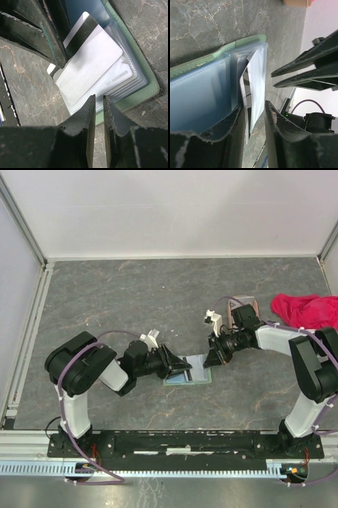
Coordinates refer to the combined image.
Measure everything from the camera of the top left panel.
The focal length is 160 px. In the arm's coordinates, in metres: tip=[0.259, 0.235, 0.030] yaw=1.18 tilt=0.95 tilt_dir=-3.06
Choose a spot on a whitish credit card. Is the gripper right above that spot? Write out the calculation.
Whitish credit card: at (92, 65)
Going straight down, the gripper lands at: (101, 97)
Offset right in the picture ≈ -0.008 m
Offset up in the picture ≈ 0.030 m
Picture right, in the arm's axes = (cos(yaw), sin(yaw)) = (cos(1.18), sin(1.18)) = (0.381, 0.925)
Picture up, in the arm's axes = (-sin(yaw), cos(yaw)) = (-0.925, 0.381)
Move = offset right × picture right + offset up × picture up = -0.008 × (0.381, 0.925) + 0.030 × (-0.925, 0.381) = (-0.031, 0.004) m
New position = tip + move = (0.259, 0.235) + (-0.031, 0.004) = (0.228, 0.239) m
Length of the move = √((-0.031)² + 0.004²) = 0.031 m
Lined up (within 0.02 m)? 0.031 ≥ 0.02, so no
